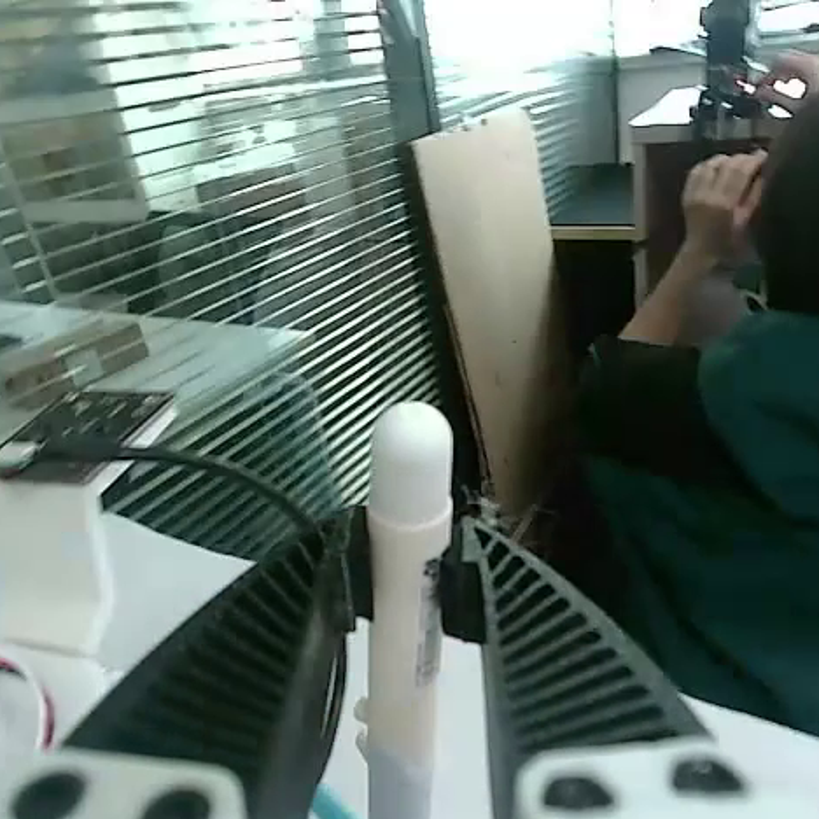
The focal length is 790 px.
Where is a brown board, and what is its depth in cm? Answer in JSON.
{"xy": [478, 170], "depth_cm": 119.7}
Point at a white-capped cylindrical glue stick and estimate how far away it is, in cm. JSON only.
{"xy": [412, 441], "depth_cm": 12.3}
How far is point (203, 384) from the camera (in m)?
0.903
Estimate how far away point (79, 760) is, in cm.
7.6
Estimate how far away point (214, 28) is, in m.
0.853
